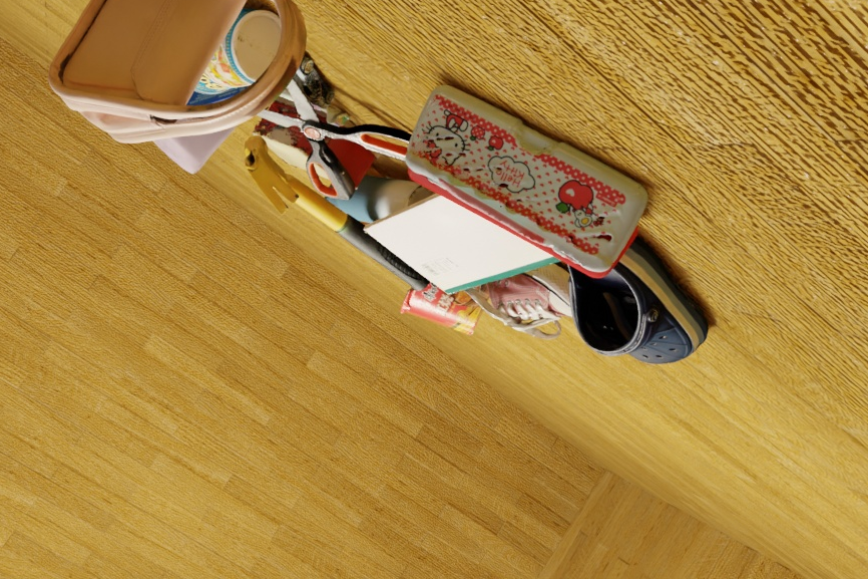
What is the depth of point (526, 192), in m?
0.722
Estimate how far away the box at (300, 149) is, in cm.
117.7
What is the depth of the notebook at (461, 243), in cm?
107.2
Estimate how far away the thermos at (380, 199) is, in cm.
120.3
